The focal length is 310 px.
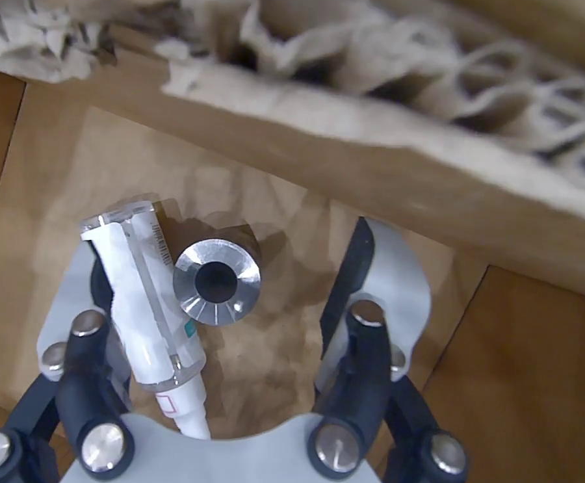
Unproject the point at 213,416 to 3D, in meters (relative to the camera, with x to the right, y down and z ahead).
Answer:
(-0.048, 0.107, 0.196)

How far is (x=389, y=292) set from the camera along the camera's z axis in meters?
0.09

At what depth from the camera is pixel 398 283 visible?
94 mm

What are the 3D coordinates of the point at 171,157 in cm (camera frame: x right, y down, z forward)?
(-6.7, -4.6, 16.3)

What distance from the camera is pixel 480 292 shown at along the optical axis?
18.7cm

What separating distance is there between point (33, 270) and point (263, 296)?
0.14m

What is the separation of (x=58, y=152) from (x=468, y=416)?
0.821 ft

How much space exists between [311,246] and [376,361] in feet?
0.34

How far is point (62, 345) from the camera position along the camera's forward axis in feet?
0.24

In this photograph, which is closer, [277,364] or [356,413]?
[356,413]

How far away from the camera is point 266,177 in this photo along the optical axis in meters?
0.17

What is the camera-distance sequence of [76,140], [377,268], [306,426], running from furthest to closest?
[76,140], [377,268], [306,426]

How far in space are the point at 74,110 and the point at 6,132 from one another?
0.05 meters

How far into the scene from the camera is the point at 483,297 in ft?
0.61

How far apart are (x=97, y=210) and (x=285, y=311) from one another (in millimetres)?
123

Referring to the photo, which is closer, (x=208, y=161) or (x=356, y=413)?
(x=356, y=413)

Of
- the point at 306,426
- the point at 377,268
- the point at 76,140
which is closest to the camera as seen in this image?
the point at 306,426

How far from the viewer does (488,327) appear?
0.17 meters

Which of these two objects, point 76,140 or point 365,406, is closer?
point 365,406

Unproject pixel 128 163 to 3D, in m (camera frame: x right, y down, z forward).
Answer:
(-0.092, -0.043, 0.163)

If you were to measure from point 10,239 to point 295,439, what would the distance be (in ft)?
0.67

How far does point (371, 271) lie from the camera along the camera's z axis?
9.6 centimetres

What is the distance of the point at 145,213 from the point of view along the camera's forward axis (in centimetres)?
14.0
